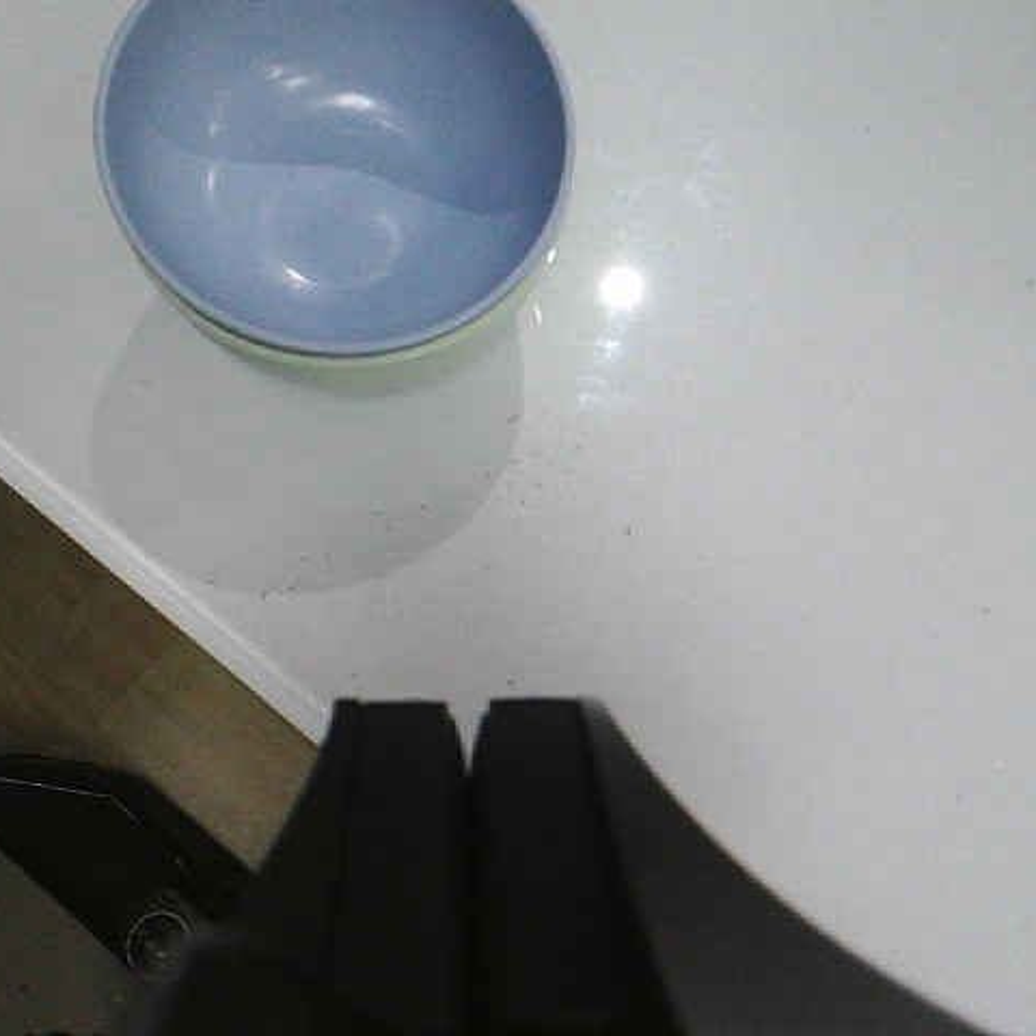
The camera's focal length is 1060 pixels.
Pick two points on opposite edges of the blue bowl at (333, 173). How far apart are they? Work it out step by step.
Physical size ~ 12.9 cm
Edge pixels: (102, 178), (566, 178)
Size in pixels = 566 - 102 = 464 px
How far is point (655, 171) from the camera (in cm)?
38.8
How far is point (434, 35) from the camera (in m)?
0.338
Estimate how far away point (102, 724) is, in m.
1.095
